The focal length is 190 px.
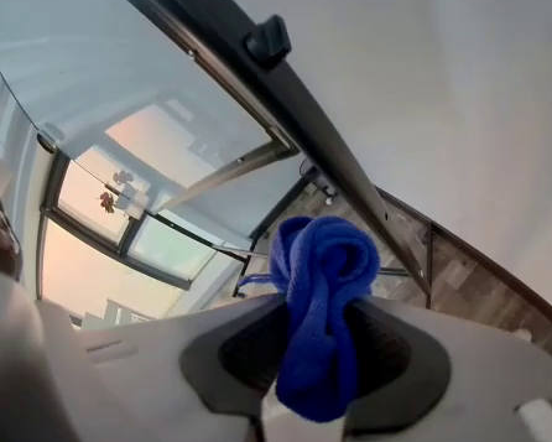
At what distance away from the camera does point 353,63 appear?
299 millimetres

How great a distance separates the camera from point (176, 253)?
6.220 feet

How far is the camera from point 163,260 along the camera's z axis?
1930 mm

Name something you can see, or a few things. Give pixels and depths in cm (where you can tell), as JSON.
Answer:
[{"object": "cloth", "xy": [321, 305], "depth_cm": 8.7}, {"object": "black clip", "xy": [267, 39], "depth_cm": 7.8}, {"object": "frame bar", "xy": [206, 20]}]

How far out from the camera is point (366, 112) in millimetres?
416

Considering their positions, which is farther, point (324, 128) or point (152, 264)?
point (152, 264)

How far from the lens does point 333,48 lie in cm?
30.1

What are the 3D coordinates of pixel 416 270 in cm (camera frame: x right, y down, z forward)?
(30.2, 11.8, 33.7)

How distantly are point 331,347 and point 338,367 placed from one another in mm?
13

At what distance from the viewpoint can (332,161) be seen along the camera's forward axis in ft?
0.452

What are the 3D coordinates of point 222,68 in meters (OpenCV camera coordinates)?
(-0.037, -0.090, 0.093)

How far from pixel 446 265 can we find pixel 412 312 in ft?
2.778

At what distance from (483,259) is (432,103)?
665mm

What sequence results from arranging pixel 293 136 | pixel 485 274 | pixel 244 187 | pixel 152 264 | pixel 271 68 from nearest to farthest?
pixel 271 68, pixel 293 136, pixel 485 274, pixel 244 187, pixel 152 264

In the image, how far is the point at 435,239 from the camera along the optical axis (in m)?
0.653

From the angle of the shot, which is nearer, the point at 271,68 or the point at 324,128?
the point at 271,68

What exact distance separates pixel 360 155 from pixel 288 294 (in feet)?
2.486

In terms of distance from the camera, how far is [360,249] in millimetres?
93
